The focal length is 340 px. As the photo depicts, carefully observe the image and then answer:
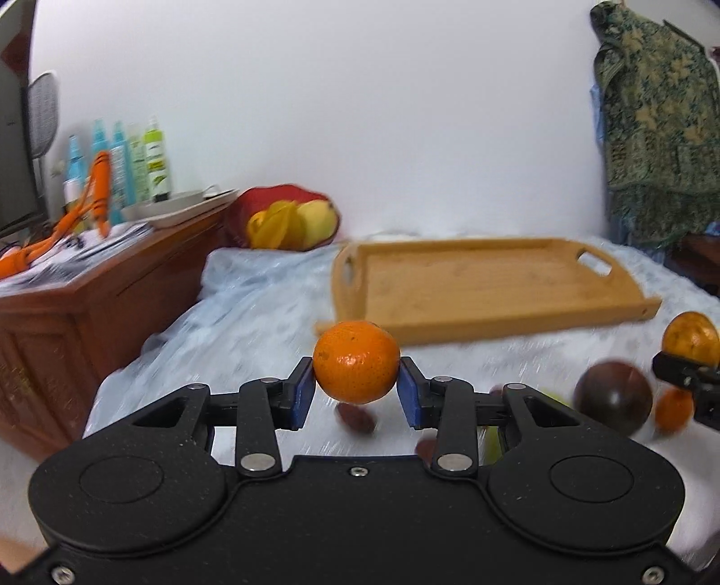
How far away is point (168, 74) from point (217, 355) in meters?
0.750

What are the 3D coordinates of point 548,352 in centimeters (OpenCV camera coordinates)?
(16.9, 6.1, 25.9)

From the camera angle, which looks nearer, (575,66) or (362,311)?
(362,311)

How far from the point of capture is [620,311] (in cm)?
26.9

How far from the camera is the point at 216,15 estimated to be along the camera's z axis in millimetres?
566

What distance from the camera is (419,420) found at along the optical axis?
10.0 centimetres

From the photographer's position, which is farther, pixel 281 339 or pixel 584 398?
pixel 281 339

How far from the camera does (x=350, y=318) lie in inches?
11.96

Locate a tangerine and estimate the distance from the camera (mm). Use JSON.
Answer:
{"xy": [356, 367], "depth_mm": 126}

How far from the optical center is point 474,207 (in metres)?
0.747

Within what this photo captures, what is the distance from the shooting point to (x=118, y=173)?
1.673ft

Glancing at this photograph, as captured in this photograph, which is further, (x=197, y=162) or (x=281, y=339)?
(x=197, y=162)

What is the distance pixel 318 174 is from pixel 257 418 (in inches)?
28.04

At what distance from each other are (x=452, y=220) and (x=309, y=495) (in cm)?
76.9

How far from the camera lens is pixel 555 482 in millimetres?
47

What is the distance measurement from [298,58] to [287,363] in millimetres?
669

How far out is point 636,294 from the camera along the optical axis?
0.938 ft

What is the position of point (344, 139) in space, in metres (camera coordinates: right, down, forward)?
(-0.029, -0.319, 0.698)
